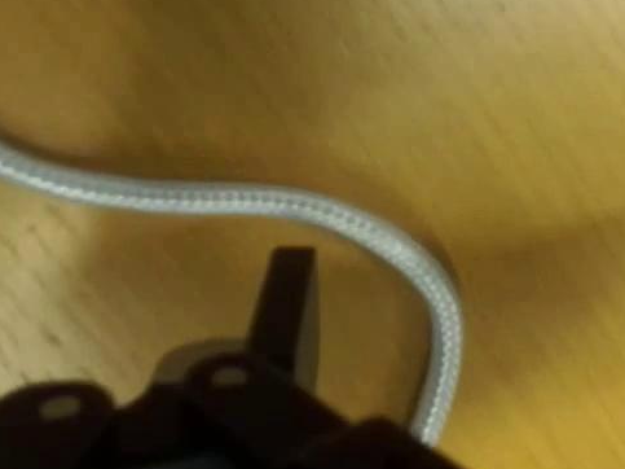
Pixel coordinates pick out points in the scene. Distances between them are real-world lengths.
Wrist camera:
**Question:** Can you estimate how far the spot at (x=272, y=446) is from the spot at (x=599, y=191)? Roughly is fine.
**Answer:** approximately 0.12 m

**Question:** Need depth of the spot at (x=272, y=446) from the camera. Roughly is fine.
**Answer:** approximately 0.10 m

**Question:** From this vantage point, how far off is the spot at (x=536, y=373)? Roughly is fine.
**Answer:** approximately 0.20 m

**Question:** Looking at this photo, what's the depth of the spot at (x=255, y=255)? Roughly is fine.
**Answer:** approximately 0.19 m

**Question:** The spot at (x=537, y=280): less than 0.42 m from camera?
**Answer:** yep

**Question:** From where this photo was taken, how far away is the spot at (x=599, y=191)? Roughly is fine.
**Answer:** approximately 0.19 m

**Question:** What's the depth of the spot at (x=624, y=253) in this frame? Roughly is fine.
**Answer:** approximately 0.20 m

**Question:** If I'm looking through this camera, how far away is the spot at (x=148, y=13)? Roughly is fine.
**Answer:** approximately 0.17 m

